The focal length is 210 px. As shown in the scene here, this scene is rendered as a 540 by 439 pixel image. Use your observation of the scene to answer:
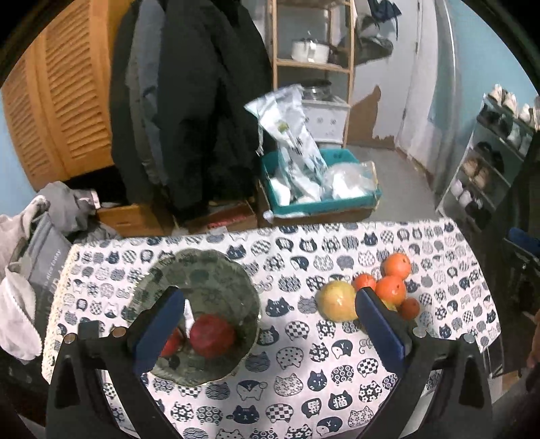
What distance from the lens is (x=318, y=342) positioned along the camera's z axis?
0.961 feet

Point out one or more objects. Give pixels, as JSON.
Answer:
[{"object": "glass bowl", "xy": [209, 267]}]

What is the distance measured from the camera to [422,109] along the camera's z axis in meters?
1.181

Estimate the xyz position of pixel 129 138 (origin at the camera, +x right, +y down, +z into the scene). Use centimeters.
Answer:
(-39.4, -25.3, 45.2)

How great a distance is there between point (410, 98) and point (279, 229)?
1.846m

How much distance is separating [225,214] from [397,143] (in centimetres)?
176.7

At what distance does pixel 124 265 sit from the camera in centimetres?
38.8

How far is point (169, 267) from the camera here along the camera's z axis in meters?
0.393

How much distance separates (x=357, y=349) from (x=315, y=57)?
2.855ft

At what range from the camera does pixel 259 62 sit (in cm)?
54.3

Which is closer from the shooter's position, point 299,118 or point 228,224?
point 299,118

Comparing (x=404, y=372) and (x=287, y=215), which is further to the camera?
(x=287, y=215)

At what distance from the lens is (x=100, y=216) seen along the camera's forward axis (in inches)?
28.75

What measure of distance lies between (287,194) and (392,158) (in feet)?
4.771

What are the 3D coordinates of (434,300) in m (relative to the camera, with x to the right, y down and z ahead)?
(0.376, 0.165, 0.336)

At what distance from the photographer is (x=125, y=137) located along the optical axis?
44.7cm

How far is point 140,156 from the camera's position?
1.623 feet

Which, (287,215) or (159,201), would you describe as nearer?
(287,215)
